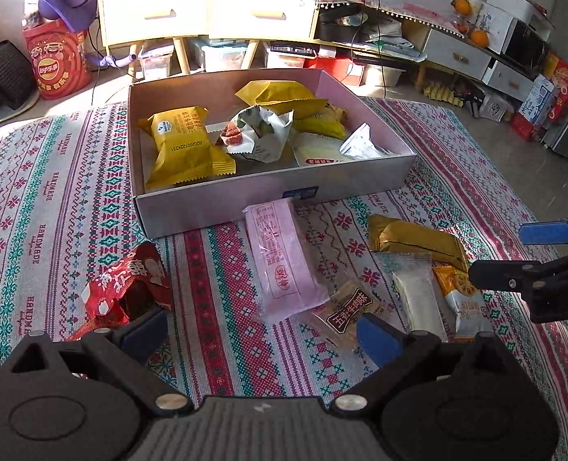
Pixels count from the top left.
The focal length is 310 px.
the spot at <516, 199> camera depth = 14.2 inches
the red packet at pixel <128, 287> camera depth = 6.3 inches
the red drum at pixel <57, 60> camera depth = 31.1 inches
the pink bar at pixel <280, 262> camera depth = 7.5 inches
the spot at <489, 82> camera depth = 49.0 inches
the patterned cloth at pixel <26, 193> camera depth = 8.8 inches
